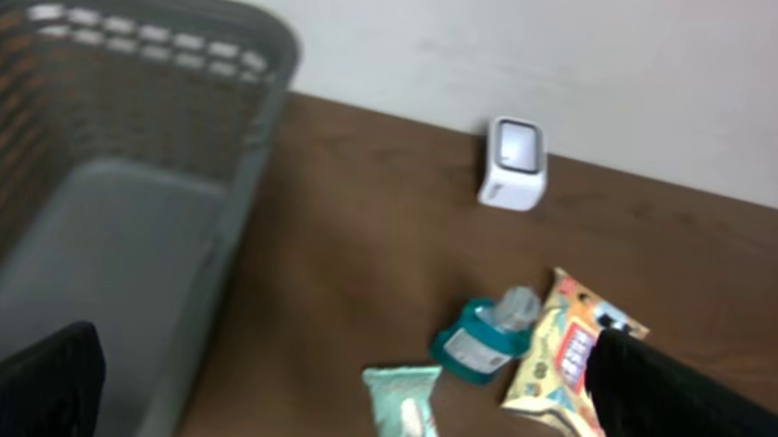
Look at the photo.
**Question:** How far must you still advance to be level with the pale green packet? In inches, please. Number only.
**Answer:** 11.4

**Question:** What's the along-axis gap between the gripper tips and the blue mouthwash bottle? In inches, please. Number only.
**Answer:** 11.3

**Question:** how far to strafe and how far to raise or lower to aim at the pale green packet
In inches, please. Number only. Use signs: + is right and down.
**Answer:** [1.8, 13.4]

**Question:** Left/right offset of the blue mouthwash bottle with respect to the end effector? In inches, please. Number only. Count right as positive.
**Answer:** 5.2

